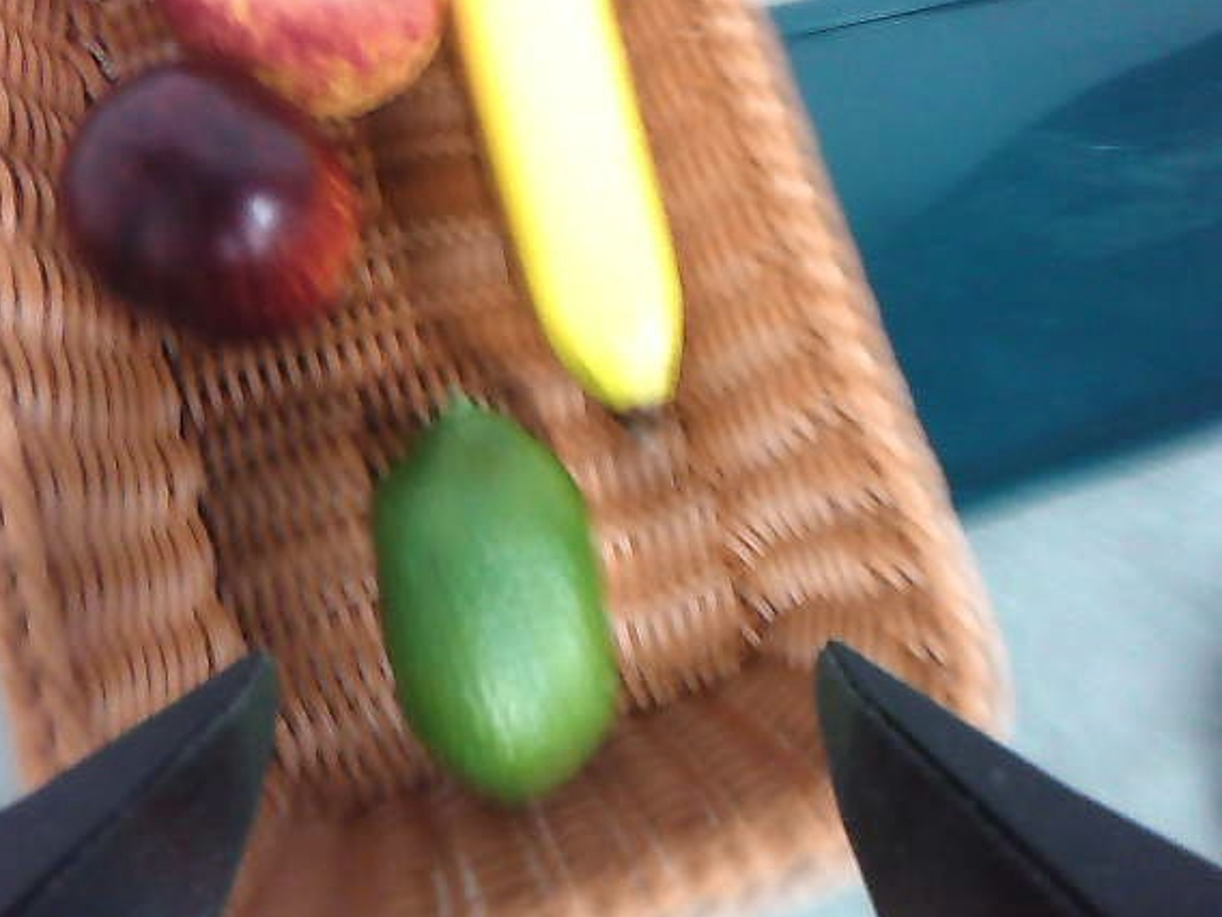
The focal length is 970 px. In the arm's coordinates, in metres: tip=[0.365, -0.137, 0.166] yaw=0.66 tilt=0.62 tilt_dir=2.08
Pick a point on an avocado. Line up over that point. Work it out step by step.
Avocado: at (493, 605)
Where the gripper would land: (516, 681)
Offset right in the image ≈ -0.005 m
Offset up in the image ≈ 0.015 m
Image right, in the arm's axes = (cos(yaw), sin(yaw)) = (cos(0.66), sin(0.66)) = (0.790, 0.613)
Image up, in the arm's axes = (-sin(yaw), cos(yaw)) = (-0.613, 0.790)
Move = offset right × image right + offset up × image up = -0.005 × (0.790, 0.613) + 0.015 × (-0.613, 0.790) = (-0.013, 0.009) m
Goal = tip + move = (0.365, -0.137) + (-0.013, 0.009) = (0.352, -0.128) m
Distance to move = √((-0.013)² + 0.009²) = 0.016 m
Already lined up (within 0.02 m)? 0.016 < 0.02, so yes
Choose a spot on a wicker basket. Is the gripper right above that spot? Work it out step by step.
Wicker basket: at (773, 461)
Where the gripper would land: (516, 681)
Offset right in the image ≈ 0.066 m
Offset up in the image ≈ 0.054 m
Image right, in the arm's axes = (cos(yaw), sin(yaw)) = (cos(0.66), sin(0.66)) = (0.790, 0.613)
Image up, in the arm's axes = (-sin(yaw), cos(yaw)) = (-0.613, 0.790)
Move = offset right × image right + offset up × image up = 0.066 × (0.790, 0.613) + 0.054 × (-0.613, 0.790) = (0.019, 0.083) m
Goal = tip + move = (0.365, -0.137) + (0.019, 0.083) = (0.384, -0.054) m
Distance to move = √(0.019² + 0.083²) = 0.085 m
Lined up (within 0.02 m)? 0.085 ≥ 0.02, so no
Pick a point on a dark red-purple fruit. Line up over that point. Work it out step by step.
Dark red-purple fruit: at (218, 194)
Where the gripper would land: (516, 681)
Offset right in the image ≈ -0.064 m
Offset up in the image ≈ 0.099 m
Image right, in the arm's axes = (cos(yaw), sin(yaw)) = (cos(0.66), sin(0.66)) = (0.790, 0.613)
Image up, in the arm's axes = (-sin(yaw), cos(yaw)) = (-0.613, 0.790)
Move = offset right × image right + offset up × image up = -0.064 × (0.790, 0.613) + 0.099 × (-0.613, 0.790) = (-0.111, 0.039) m
Goal = tip + move = (0.365, -0.137) + (-0.111, 0.039) = (0.254, -0.098) m
Distance to move = √((-0.111)² + 0.039²) = 0.118 m
Already lined up (within 0.02 m)? 0.118 ≥ 0.02, so no
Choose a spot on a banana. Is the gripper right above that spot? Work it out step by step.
Banana: at (560, 149)
Where the gripper would land: (516, 681)
Offset right in the image ≈ 0.011 m
Offset up in the image ≈ 0.125 m
Image right, in the arm's axes = (cos(yaw), sin(yaw)) = (cos(0.66), sin(0.66)) = (0.790, 0.613)
Image up, in the arm's axes = (-sin(yaw), cos(yaw)) = (-0.613, 0.790)
Move = offset right × image right + offset up × image up = 0.011 × (0.790, 0.613) + 0.125 × (-0.613, 0.790) = (-0.068, 0.105) m
Goal = tip + move = (0.365, -0.137) + (-0.068, 0.105) = (0.297, -0.032) m
Distance to move = √((-0.068)² + 0.105²) = 0.125 m
Lined up (within 0.02 m)? 0.125 ≥ 0.02, so no
